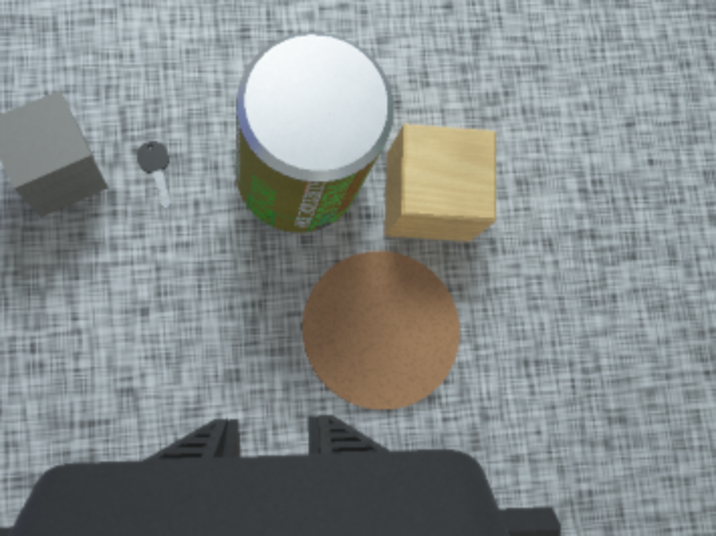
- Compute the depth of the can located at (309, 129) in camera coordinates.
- 359 mm
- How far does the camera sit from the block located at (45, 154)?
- 389 mm
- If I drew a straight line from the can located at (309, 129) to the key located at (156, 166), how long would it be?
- 134 mm
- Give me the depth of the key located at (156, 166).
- 452 mm
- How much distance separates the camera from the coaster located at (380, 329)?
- 455 mm
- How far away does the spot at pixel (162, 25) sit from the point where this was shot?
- 473 mm
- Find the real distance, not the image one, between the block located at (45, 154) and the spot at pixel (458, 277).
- 242 mm
